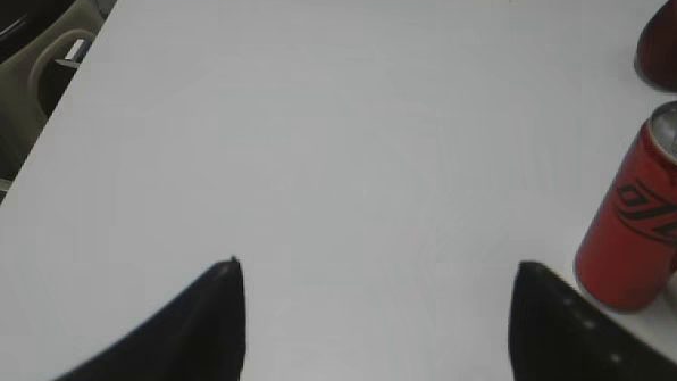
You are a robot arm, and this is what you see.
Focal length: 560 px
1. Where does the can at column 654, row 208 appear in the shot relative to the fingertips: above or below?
In the shot, the can at column 654, row 208 is above the fingertips.
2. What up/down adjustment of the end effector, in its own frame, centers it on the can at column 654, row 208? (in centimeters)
It's 5.9 cm down.
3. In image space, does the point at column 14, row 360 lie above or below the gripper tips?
In the camera image, the point at column 14, row 360 is below the gripper tips.
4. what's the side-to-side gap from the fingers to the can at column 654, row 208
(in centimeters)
14.8 cm to the right or so.
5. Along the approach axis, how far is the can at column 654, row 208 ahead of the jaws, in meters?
Approx. 0.163 m.
